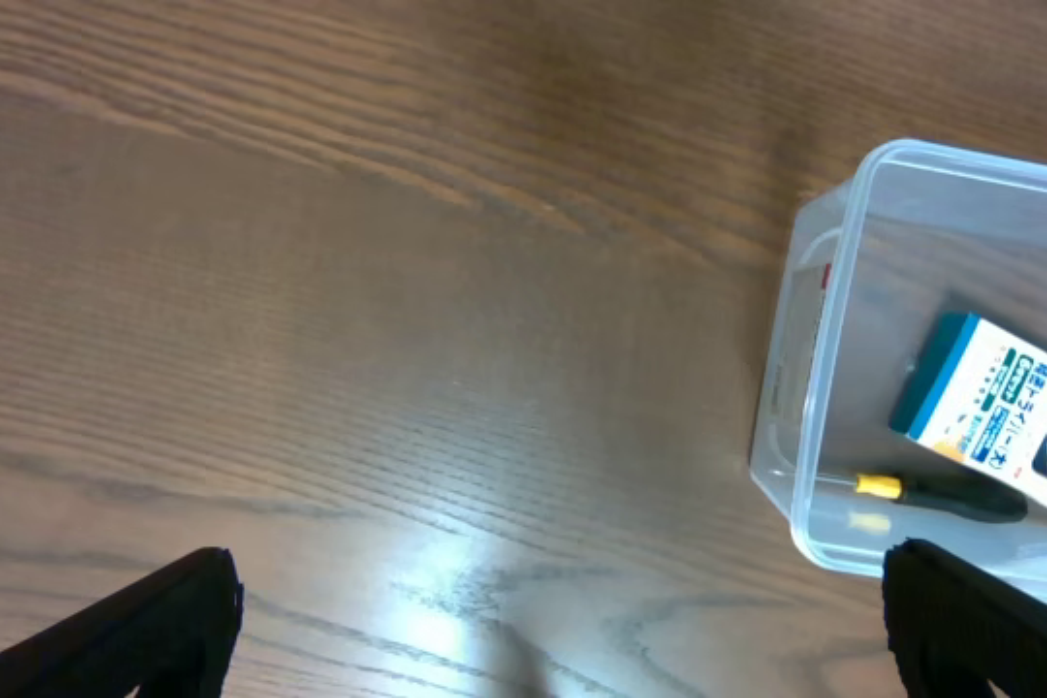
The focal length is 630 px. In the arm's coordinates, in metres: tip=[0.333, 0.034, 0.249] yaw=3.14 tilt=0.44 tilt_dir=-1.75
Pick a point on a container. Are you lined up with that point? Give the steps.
Container: pixel (958, 231)
Spot straight below the gripper: (542, 397)
Offset right in the picture ≈ 0.242 m
Offset up in the picture ≈ 0.096 m
Picture right, in the arm's axes = (cos(yaw), sin(yaw)) = (cos(3.14), sin(3.14)) = (-1.000, 0.002)
Picture up, in the arm's axes = (-sin(yaw), cos(yaw)) = (-0.002, -1.000)
Move = offset right × picture right + offset up × picture up = 0.242 × (-1.000, 0.002) + 0.096 × (-0.002, -1.000) = (-0.242, -0.096) m
New position = tip + move = (0.333, 0.034) + (-0.242, -0.096) = (0.091, -0.062) m
Distance to move = √((-0.242)² + (-0.096)²) = 0.260 m
Lined up (within 0.02 m)? 0.260 ≥ 0.02, so no
